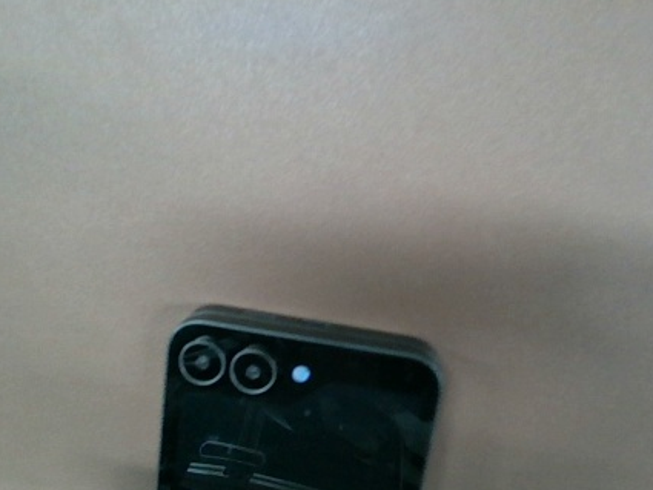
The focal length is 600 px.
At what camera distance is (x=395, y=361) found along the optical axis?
0.150 meters

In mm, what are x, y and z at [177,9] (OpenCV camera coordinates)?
(-36, -57, 152)

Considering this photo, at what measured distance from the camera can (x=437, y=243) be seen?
0.155 meters

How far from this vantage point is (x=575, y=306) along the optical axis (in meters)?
0.154

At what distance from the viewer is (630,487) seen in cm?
16.1

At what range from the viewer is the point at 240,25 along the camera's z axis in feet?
0.495

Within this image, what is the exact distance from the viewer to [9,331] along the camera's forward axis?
0.560 ft

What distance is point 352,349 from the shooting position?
5.92 inches

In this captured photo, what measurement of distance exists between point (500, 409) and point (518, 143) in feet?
0.236

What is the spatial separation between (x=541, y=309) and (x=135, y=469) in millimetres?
126

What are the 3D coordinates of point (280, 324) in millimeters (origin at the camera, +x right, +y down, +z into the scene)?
(-12, 21, 155)

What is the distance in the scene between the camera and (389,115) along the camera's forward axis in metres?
0.151

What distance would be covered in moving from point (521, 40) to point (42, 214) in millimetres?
132

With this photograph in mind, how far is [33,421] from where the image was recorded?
175 mm

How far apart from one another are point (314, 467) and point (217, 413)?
0.030 m

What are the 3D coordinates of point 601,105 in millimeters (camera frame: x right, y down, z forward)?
(67, -34, 146)

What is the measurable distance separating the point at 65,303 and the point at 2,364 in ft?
0.094

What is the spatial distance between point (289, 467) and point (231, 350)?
0.036 m
